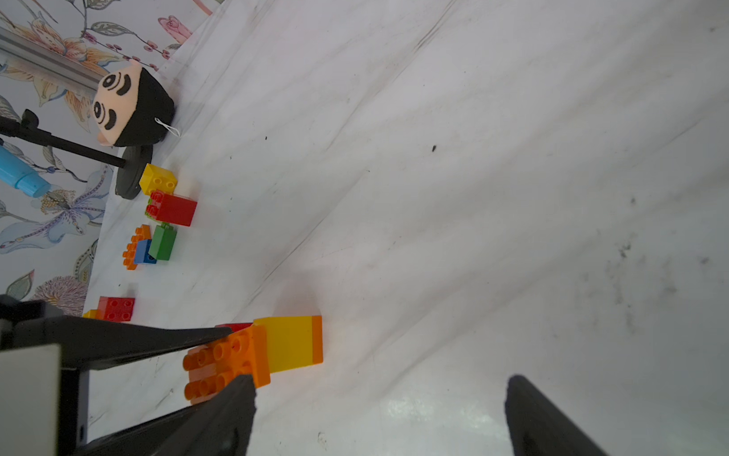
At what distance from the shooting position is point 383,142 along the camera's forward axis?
22.7cm

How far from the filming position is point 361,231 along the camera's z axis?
22.3cm

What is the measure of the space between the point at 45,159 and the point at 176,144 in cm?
38.8

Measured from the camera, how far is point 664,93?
0.426 feet

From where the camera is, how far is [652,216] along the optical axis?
0.410ft

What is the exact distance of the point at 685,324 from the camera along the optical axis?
4.45 inches

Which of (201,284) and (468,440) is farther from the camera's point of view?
(201,284)

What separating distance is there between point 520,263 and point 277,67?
0.320m

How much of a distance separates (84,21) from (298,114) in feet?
1.898

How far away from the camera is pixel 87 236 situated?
2.223ft

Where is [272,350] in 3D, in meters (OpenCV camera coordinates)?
(-0.057, 0.071, 0.188)

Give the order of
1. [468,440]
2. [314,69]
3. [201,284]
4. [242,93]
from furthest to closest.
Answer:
[242,93] > [201,284] > [314,69] > [468,440]

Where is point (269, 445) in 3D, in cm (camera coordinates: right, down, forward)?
(-7.4, 15.9, 23.8)

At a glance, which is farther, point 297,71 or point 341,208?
point 297,71

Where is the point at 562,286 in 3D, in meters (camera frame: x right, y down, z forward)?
(0.096, 0.026, 0.140)

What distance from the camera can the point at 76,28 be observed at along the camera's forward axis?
58.8 centimetres

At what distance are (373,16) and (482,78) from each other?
130 millimetres

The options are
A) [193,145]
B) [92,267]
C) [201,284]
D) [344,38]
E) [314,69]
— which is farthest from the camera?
[92,267]

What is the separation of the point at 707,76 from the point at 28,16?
36.55 inches

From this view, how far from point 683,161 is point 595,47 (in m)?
0.070

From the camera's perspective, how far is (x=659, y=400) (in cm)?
11.4

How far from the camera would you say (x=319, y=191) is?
0.852 feet

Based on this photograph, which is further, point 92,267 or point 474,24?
point 92,267
